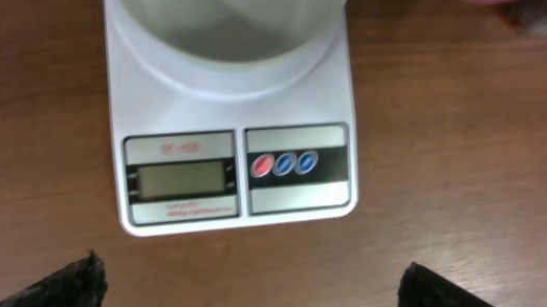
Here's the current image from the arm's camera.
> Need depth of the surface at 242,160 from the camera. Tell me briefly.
The camera is 215 millimetres from the surface at 242,160.
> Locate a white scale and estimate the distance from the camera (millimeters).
236,170, 214 millimetres
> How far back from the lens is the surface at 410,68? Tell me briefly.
Roughly 262 millimetres.
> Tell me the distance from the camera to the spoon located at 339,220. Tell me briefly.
I don't see a spoon.
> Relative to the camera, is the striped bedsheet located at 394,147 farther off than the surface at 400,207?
This photo doesn't show any striped bedsheet.
